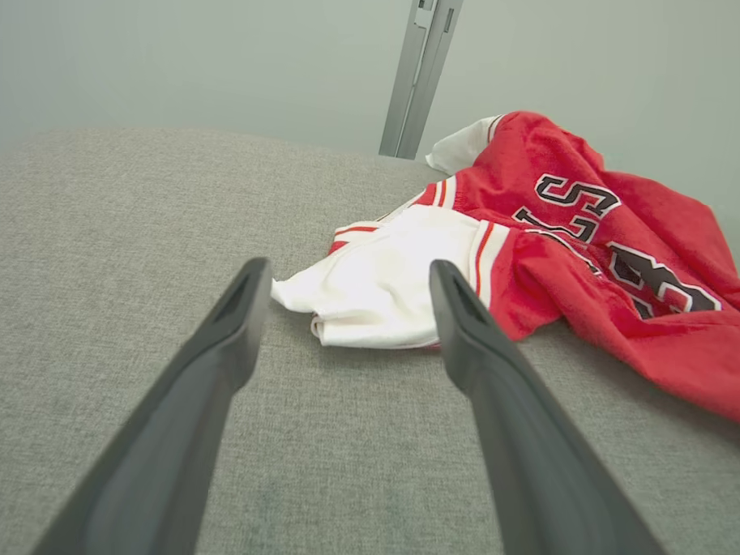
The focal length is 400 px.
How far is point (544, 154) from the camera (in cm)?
30.9
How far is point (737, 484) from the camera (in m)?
0.184
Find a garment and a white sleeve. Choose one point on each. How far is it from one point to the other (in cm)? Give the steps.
Garment: pixel (599, 249), depth ≈ 27.6 cm
White sleeve: pixel (365, 292), depth ≈ 20.7 cm
Difference across the image ≈ 17.3 cm
Depth difference = 27.6 - 20.7 = 6.9 cm
Distance = √(difference across the image² + depth difference²) = √(17.3² + 6.9²) = 18.6 cm
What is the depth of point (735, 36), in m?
0.622
